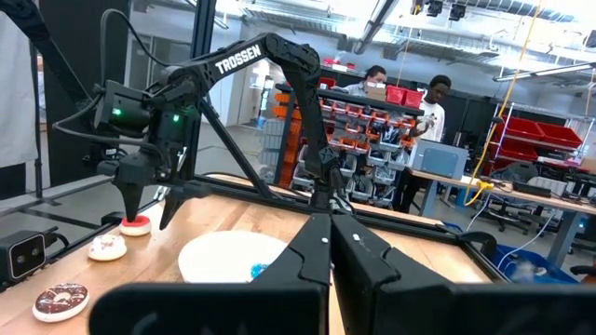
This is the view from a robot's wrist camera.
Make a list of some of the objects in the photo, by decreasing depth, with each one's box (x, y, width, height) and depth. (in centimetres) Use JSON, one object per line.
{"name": "red plastic bin", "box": [497, 140, 41, 21], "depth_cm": 349.8}
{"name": "red plastic bin", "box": [495, 116, 50, 25], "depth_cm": 347.1}
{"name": "red plastic bin", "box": [537, 123, 46, 26], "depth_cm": 342.2}
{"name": "black office chair", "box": [482, 162, 56, 73], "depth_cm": 269.9}
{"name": "red plastic bin", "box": [386, 86, 22, 19], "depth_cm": 221.5}
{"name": "red plastic bin", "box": [403, 90, 21, 19], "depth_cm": 221.3}
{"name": "blue plastic bin", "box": [492, 245, 86, 39], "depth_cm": 217.9}
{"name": "blue-gray box", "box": [409, 139, 59, 41], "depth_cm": 215.0}
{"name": "white round plate", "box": [178, 231, 109, 52], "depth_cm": 47.8}
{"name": "white frosted donut", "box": [88, 234, 39, 27], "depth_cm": 43.6}
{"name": "white frosted donut", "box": [33, 284, 56, 39], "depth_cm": 32.3}

